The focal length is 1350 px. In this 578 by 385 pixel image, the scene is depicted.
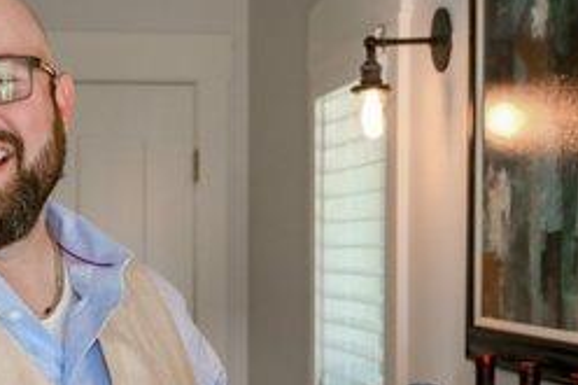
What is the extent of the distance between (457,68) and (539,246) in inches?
18.7

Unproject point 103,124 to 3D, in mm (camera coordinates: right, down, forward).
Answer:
(-574, -211, 4187)

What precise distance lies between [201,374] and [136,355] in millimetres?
214

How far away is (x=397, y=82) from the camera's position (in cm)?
269

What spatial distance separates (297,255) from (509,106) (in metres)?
1.53

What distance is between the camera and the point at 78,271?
4.86 feet

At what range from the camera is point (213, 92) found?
14.0 feet

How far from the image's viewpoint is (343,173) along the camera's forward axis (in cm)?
314

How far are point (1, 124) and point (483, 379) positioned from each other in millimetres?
983

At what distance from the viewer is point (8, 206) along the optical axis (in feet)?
4.42

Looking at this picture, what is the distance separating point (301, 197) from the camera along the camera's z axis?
3.58 m

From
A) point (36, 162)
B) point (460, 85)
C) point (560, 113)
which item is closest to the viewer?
point (36, 162)

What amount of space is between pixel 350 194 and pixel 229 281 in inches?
50.0

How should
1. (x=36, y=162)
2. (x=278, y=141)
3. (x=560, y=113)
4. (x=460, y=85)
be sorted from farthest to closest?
(x=278, y=141)
(x=460, y=85)
(x=560, y=113)
(x=36, y=162)

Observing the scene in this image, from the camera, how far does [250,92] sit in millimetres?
4255

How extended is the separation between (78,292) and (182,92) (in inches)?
111

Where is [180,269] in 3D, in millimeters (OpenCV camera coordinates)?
(-340, 241, 4236)

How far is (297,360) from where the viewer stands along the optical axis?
11.9 feet

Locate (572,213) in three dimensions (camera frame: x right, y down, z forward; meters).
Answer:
(0.39, 0.03, 1.93)

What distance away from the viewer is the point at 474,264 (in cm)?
229

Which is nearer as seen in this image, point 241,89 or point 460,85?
point 460,85

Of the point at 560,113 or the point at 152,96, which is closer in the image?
the point at 560,113

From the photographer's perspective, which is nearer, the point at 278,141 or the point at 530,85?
the point at 530,85
